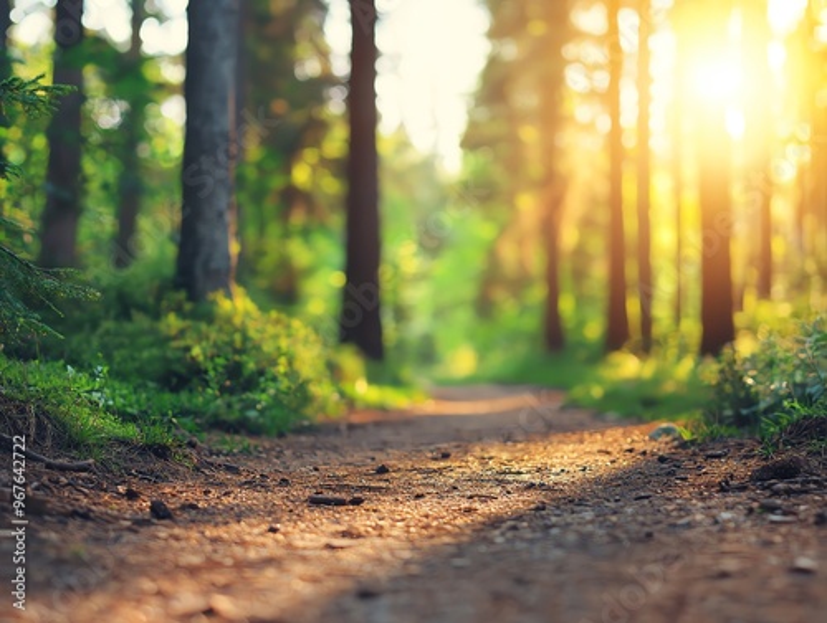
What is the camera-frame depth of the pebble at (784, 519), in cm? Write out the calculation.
Opposite edges: (767, 518), (797, 520)
Real size across the line of sight ~ 17.2 cm
Size in the image = sqrt((797 - 767)**2 + (520 - 518)**2) = 30 px
Focal length ~ 900 px
Depth = focal length * real size / size in the image = 900 * 17.2 / 30 = 516.0 cm
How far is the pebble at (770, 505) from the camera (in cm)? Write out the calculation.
Opposite edges: (758, 506), (783, 506)
Real size across the line of sight ~ 15.4 cm
Size in the image = 783 - 758 = 25 px
Depth = focal length * real size / size in the image = 900 * 15.4 / 25 = 554.4 cm
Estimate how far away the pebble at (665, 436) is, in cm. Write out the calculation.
Opposite edges: (647, 436), (683, 436)
Real size across the line of sight ~ 37.4 cm
Size in the image = 683 - 647 = 36 px
Depth = focal length * real size / size in the image = 900 * 37.4 / 36 = 935.0 cm
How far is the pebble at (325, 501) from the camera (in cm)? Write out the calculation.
Opposite edges: (307, 499), (348, 501)
Real size across the line of sight ~ 29.0 cm
Size in the image = sqrt((348 - 307)**2 + (501 - 499)**2) = 41 px
Depth = focal length * real size / size in the image = 900 * 29.0 / 41 = 636.6 cm
